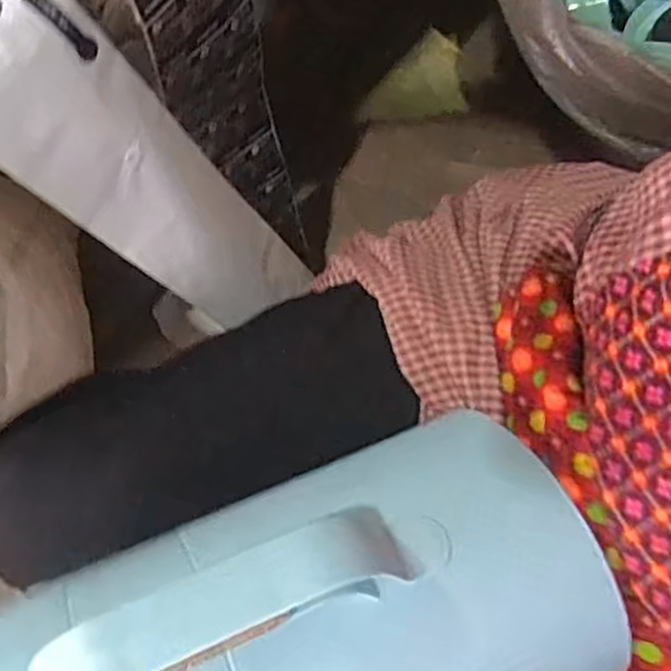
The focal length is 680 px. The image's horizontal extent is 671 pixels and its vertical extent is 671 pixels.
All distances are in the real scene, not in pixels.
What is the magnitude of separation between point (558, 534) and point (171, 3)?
356 mm

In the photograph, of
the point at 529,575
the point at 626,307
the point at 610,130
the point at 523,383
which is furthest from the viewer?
the point at 610,130

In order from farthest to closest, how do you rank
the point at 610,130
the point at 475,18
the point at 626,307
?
the point at 475,18 → the point at 610,130 → the point at 626,307

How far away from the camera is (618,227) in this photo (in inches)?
13.78

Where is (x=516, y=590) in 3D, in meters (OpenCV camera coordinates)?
(0.075, 0.106, 0.342)

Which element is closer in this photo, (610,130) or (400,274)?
(400,274)

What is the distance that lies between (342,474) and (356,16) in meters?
0.92

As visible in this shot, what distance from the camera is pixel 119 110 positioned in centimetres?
39.1

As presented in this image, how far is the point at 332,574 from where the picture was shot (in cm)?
27.8

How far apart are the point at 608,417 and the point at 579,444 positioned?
0.132 ft

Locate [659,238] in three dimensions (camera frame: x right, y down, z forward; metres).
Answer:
(0.132, -0.044, 0.302)

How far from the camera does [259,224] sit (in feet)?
1.84

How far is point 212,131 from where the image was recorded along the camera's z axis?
56.9 centimetres

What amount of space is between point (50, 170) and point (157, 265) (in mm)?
121

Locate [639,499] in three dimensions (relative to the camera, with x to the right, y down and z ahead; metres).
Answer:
(0.129, 0.066, 0.340)

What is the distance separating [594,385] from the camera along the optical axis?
33.8 centimetres

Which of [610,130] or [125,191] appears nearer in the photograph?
[125,191]

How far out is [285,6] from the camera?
3.128 feet

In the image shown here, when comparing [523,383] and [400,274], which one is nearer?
[523,383]

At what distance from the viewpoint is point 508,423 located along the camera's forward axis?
1.290 ft

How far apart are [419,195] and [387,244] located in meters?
0.53

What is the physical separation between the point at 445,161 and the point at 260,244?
0.49 meters

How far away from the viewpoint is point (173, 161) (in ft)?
1.47
